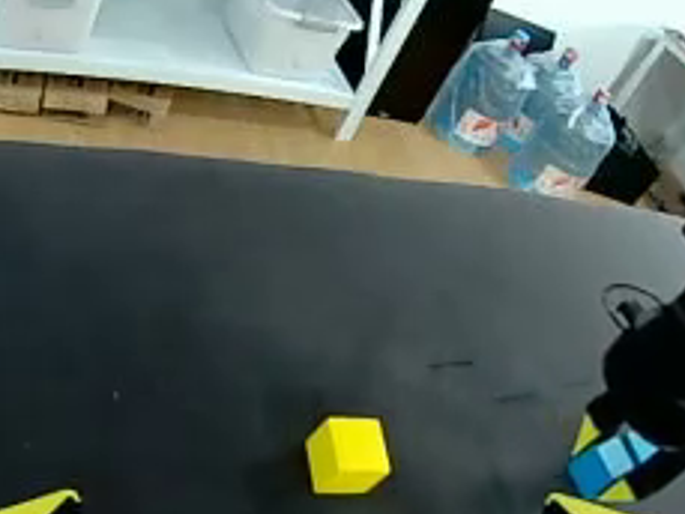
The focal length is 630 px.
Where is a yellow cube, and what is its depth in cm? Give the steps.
Position in the image: (351, 446)
Opposite edges: (308, 461), (385, 448)
Apparent size = sqrt((385 - 308)**2 + (461 - 448)**2) = 78 px
Actual size ~ 3.9 cm
Distance = focal length * actual size / apparent size = 630 * 3.9 / 78 = 31.5 cm
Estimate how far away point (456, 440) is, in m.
0.37
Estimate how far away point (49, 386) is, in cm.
28.9
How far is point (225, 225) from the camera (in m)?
0.41
